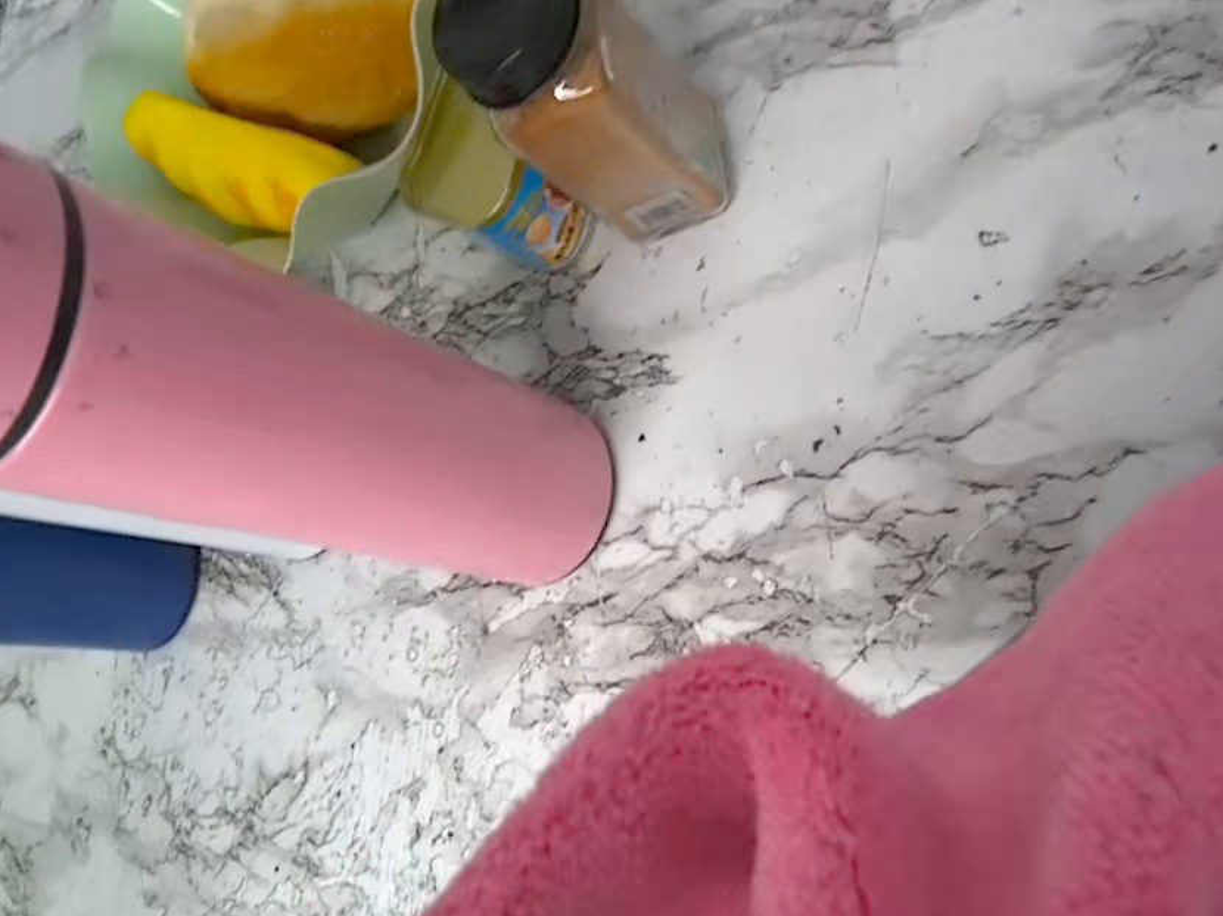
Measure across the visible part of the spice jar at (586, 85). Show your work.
Physical size ≈ 5.1 cm
Edge pixels: (515, 153), (644, 32)
Size in the image = √((644 - 515)² + (153 - 32)²) = 177 px
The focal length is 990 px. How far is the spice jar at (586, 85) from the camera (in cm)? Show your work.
Depth = focal length · physical size / size in the image = 990 · 5.1 / 177 = 28.5 cm
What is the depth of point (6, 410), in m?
0.190
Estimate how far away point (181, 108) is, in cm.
41.2
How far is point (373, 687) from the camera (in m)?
0.399
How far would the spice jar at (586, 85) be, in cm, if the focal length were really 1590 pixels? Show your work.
Depth = focal length · physical size / size in the image = 1590 · 5.1 / 177 = 45.8 cm
